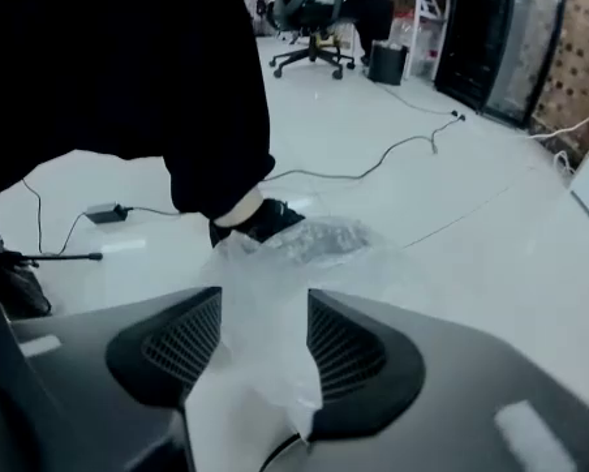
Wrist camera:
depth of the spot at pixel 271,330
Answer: Roughly 0.311 metres
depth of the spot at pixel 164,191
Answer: Roughly 0.464 metres
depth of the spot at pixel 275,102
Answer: Roughly 0.794 metres
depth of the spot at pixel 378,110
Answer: Roughly 0.750 metres
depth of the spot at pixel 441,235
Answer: Roughly 0.411 metres
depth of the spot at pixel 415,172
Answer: Roughly 0.522 metres
